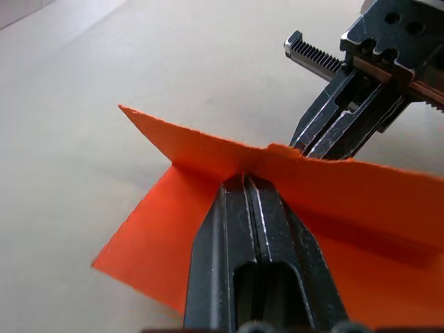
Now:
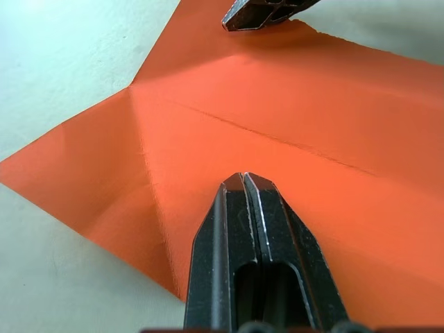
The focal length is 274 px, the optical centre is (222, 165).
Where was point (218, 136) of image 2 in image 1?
hidden
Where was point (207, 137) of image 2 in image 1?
hidden
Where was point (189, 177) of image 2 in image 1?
hidden
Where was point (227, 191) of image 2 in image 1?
on the gripper
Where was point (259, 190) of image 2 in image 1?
on the gripper
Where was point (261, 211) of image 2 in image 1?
on the gripper
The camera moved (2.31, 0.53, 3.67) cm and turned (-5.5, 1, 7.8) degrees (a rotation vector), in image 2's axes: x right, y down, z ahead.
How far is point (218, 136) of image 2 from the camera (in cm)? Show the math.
In image 1: hidden, so can't triangulate
Depth by eye ≈ 11.6 cm
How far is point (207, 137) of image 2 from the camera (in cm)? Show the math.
In image 1: hidden, so can't triangulate
Depth by eye ≈ 11.6 cm
